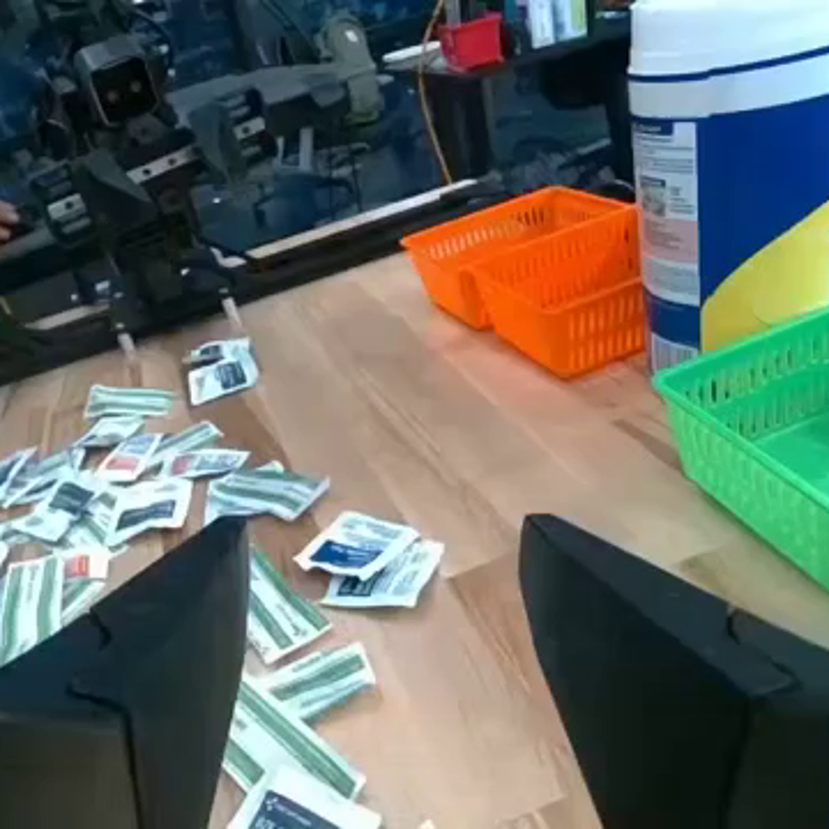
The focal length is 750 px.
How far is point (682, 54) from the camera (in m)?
0.33
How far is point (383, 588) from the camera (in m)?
0.36
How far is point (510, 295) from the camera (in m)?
0.49
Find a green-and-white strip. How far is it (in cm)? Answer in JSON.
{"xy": [328, 675], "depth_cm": 32.5}
